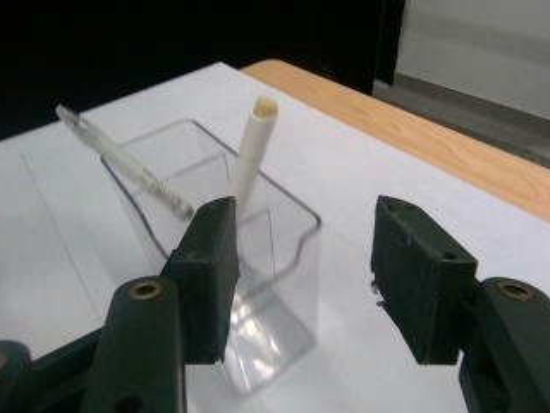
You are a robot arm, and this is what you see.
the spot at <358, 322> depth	23.4cm.
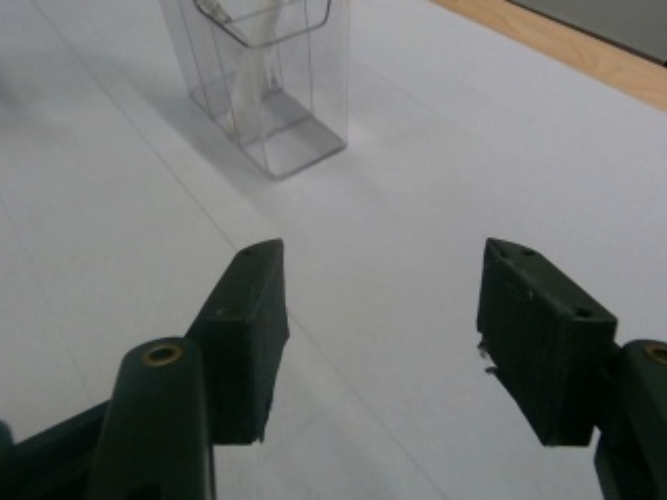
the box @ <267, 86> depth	23.0cm.
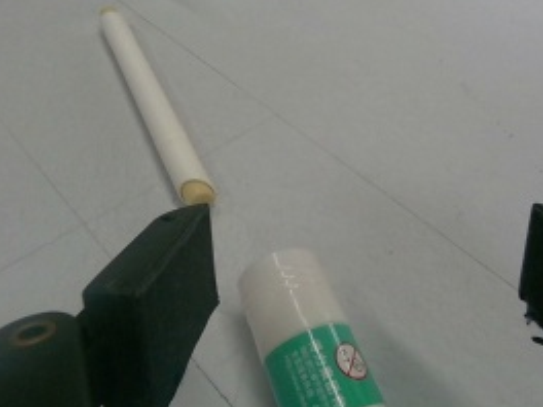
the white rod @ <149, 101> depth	20.1cm.
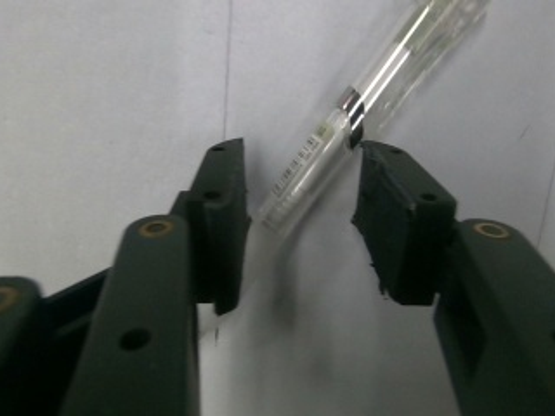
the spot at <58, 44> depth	10.7cm.
